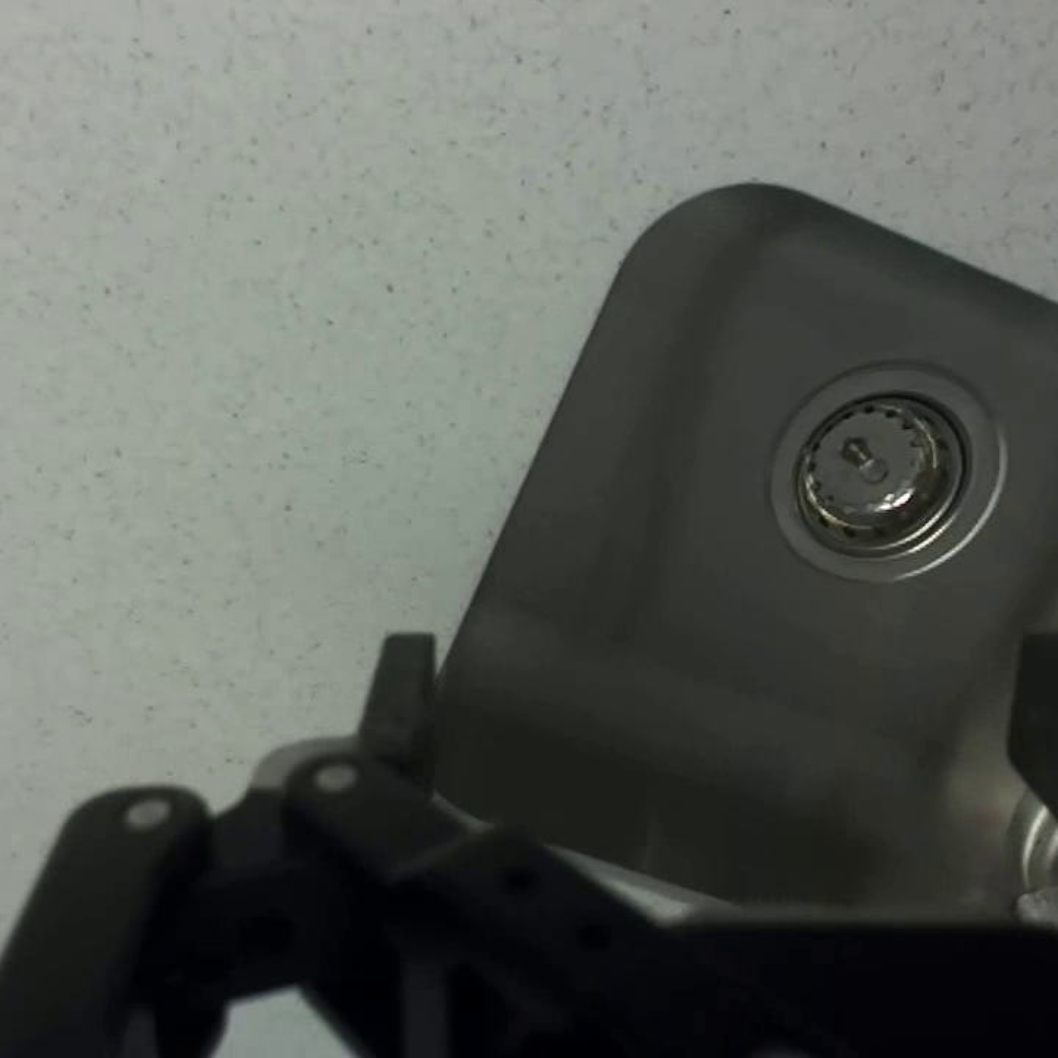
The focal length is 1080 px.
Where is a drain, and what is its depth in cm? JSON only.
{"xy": [880, 457], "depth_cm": 54.2}
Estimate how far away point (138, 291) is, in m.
0.347
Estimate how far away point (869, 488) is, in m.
0.552
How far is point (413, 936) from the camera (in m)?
0.094
